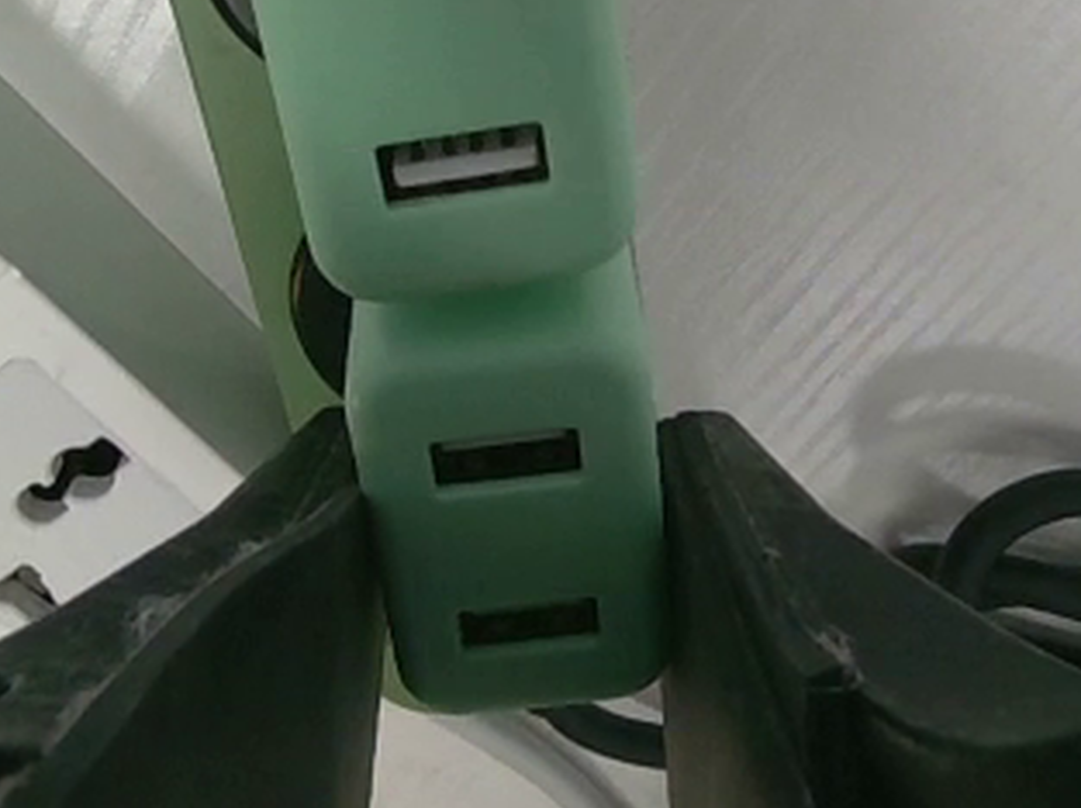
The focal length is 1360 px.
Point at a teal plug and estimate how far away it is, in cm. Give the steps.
Pixel: (495, 402)
Edges: (378, 521), (657, 469)
Apparent span = √((657 - 378)² + (521 - 469)²) = 284 px
Real span ≈ 2.4 cm
Distance from the camera = focal length × real span / apparent span = 1360 × 2.4 / 284 = 11.5 cm
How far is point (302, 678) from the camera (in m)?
0.10
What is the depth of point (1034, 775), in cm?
4.4
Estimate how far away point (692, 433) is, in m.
0.12
